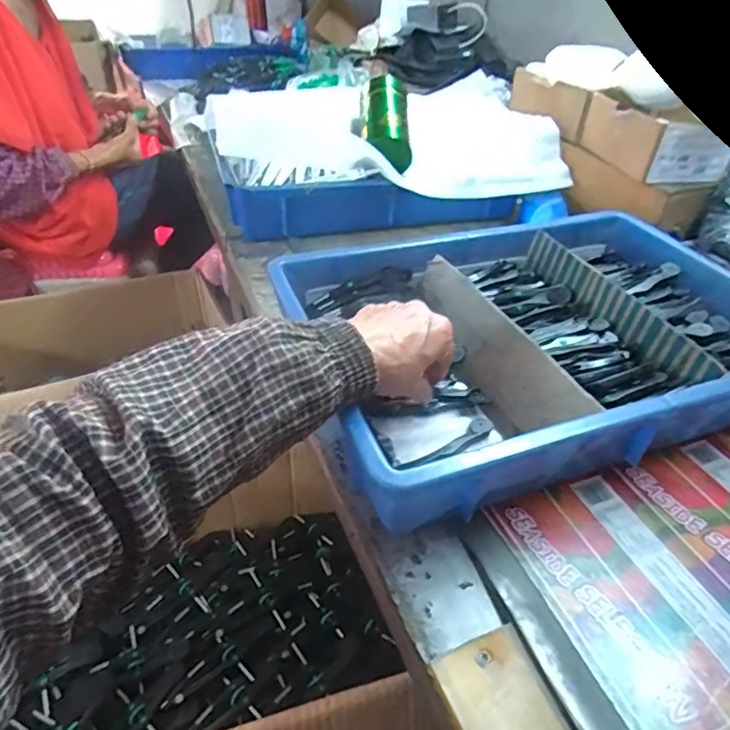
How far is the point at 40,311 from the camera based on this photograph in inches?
36.66

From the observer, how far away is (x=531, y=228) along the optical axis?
1.911 ft

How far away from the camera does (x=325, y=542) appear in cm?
63.3

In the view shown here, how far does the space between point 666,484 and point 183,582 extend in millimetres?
474

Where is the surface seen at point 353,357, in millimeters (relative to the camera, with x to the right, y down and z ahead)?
(-7, -5, 318)

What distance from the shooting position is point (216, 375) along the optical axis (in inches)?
11.28

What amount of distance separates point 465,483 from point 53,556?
0.223m

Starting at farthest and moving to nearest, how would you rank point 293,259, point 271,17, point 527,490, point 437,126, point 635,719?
1. point 271,17
2. point 437,126
3. point 293,259
4. point 527,490
5. point 635,719

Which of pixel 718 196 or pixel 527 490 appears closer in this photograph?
pixel 527 490

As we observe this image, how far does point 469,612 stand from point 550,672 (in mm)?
53

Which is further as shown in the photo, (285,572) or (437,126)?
(437,126)

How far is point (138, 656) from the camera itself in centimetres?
50.7

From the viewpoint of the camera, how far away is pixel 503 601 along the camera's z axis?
12.99 inches

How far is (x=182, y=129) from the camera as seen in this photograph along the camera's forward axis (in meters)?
1.110

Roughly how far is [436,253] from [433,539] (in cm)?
30.2

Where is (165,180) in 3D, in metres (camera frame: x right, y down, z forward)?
(-0.409, -0.379, 1.088)

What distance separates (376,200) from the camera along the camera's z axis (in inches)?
28.02

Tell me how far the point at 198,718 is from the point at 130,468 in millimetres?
340

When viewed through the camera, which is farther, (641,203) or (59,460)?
(641,203)

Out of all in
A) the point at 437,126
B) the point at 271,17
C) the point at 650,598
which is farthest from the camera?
the point at 271,17

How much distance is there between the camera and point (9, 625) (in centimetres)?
21.5

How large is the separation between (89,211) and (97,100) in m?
0.337

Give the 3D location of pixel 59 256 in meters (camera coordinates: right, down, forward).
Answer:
(-0.616, -0.219, 1.070)
